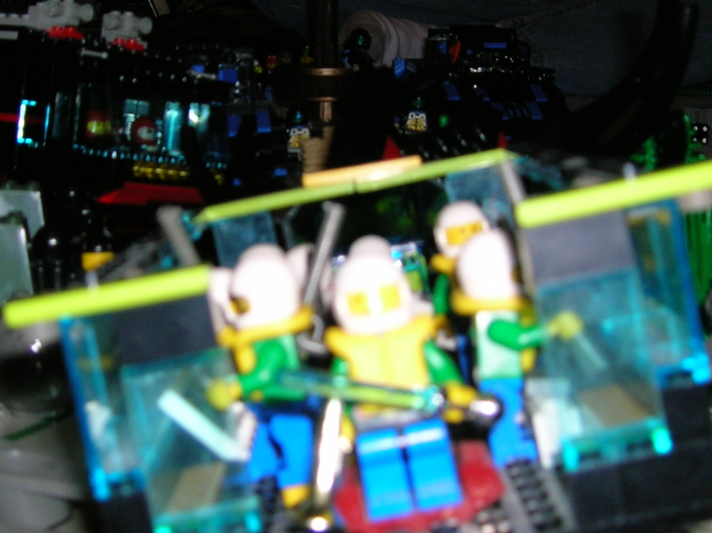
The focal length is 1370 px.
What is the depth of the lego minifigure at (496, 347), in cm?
26.0
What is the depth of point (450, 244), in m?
0.315
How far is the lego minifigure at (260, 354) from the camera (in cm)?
26.2
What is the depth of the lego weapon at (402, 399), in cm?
22.1
